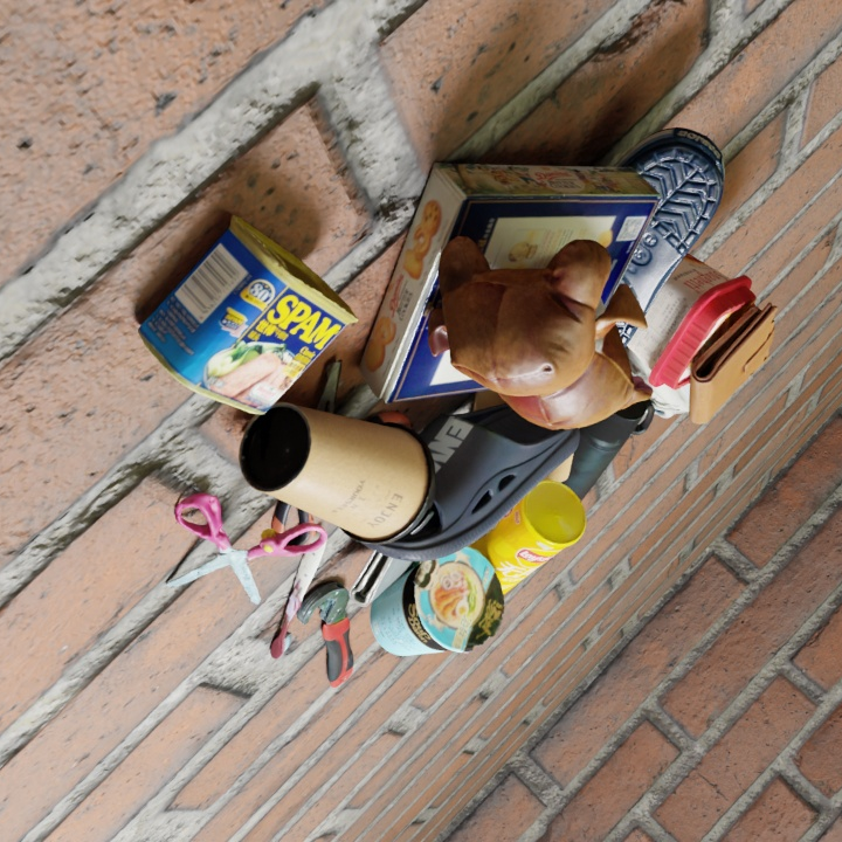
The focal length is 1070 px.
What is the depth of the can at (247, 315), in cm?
60.3
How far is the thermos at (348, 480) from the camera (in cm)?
75.7
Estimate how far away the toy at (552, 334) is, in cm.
72.4
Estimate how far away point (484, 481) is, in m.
0.87
